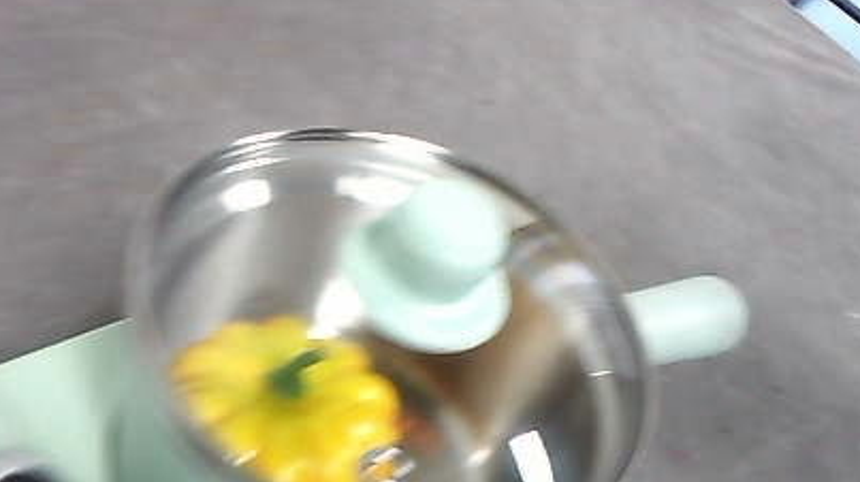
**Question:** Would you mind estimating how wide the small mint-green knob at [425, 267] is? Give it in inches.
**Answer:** 1.6

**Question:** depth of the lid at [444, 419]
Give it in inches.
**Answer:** 14.7

